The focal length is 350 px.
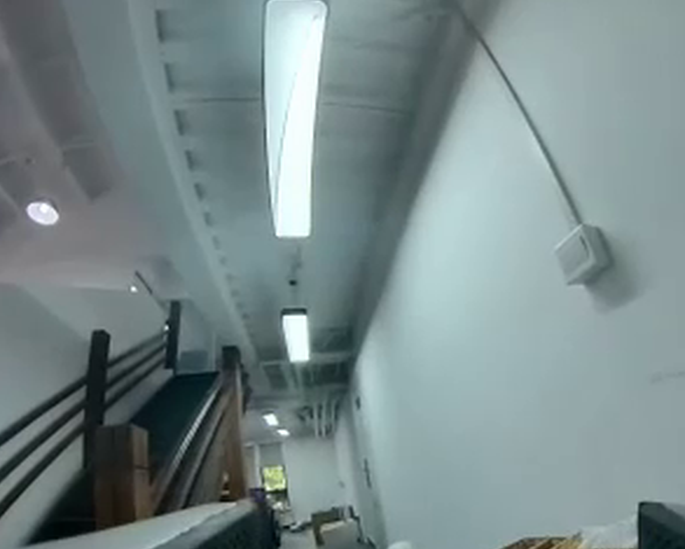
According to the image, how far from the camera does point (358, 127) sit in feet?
6.033

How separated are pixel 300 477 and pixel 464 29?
511.1 cm

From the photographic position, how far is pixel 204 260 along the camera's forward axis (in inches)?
93.37

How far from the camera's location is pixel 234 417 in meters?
3.202

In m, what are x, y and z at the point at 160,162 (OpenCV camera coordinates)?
(-0.861, -0.534, 1.664)

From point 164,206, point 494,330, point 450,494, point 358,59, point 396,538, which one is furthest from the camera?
point 396,538

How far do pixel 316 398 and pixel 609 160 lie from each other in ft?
15.223

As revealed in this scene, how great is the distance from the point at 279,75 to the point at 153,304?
15.589ft

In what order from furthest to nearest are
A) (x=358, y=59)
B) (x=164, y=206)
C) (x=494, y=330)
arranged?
(x=164, y=206) > (x=358, y=59) > (x=494, y=330)

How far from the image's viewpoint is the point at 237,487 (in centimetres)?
287.2

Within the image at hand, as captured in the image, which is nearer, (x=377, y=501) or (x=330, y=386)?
(x=377, y=501)

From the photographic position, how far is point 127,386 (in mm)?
3930

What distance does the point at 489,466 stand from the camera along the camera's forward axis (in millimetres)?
943

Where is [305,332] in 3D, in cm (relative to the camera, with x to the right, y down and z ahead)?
(-34.8, 52.0, 324.4)

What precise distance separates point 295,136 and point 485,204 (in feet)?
2.659

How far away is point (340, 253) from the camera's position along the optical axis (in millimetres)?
2865

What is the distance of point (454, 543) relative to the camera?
1208 mm

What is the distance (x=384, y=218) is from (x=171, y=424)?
3222 mm

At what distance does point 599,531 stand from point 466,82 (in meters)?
1.302

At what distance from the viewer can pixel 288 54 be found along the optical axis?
1130 mm

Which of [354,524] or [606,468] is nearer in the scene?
[606,468]

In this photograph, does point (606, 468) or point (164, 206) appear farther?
point (164, 206)

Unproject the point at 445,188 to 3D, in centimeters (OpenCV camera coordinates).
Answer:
(37.6, -33.7, 131.0)
